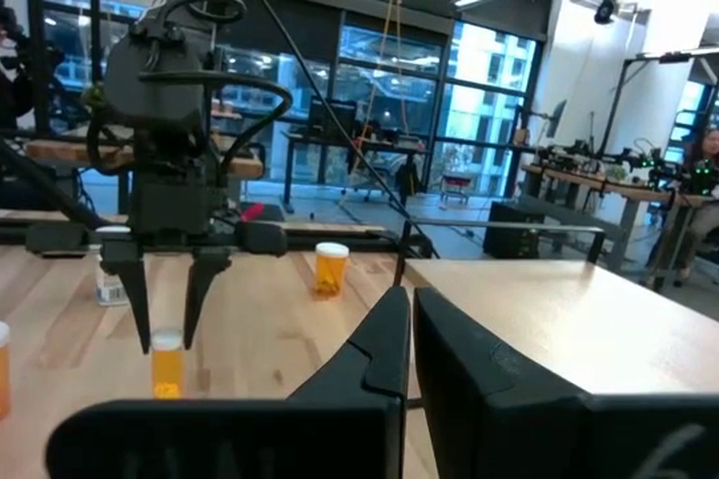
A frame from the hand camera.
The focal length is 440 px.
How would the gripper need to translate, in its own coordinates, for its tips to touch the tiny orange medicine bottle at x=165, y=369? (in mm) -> 182 mm to the left; 163 mm down; 192 mm forward.
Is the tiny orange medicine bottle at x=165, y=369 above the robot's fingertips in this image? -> No.
